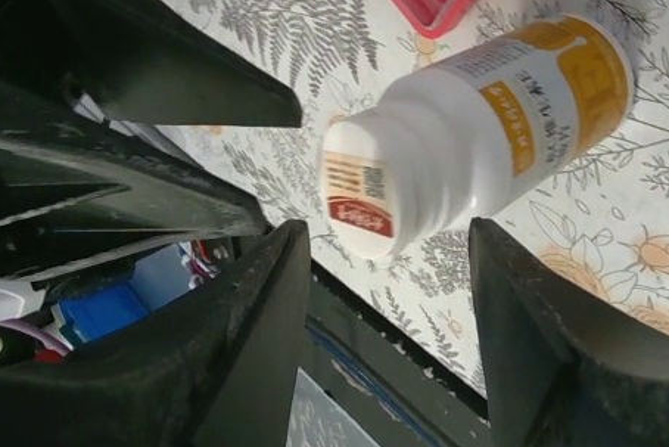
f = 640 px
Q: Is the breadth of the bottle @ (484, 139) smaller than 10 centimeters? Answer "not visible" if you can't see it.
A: Yes
